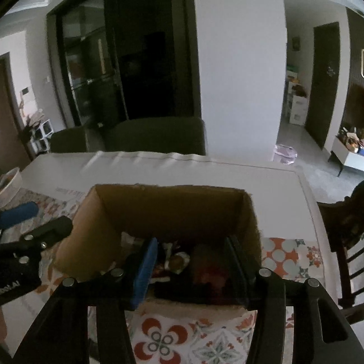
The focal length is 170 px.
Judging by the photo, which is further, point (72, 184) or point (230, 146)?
point (230, 146)

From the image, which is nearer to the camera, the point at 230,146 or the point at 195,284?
the point at 195,284

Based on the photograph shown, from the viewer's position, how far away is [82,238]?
0.687ft

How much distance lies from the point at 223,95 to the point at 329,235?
3.492 ft

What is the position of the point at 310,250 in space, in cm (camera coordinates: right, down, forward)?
(26.3, 13.8, 26.2)

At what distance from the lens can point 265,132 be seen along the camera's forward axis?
117.4 cm

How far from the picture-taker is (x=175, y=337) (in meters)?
0.184

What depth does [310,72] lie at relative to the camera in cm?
199.3

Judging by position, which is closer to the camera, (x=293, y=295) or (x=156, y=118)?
(x=293, y=295)

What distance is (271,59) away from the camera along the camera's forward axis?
81.3 centimetres

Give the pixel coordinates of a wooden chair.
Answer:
(362, 241)

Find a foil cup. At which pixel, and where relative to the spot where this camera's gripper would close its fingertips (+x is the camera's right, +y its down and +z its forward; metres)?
(178, 260), offset (-0.014, 0.087, 0.142)

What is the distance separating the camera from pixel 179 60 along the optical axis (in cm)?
109.6

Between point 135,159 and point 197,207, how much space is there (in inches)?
16.44

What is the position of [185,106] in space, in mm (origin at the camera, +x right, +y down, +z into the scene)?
(28, -617, 1329)

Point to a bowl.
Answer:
(6, 182)

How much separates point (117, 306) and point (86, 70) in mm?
1927

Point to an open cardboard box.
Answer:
[166,212]

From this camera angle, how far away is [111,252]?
283mm

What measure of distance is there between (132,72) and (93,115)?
2.182 ft

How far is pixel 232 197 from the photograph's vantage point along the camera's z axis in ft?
0.712
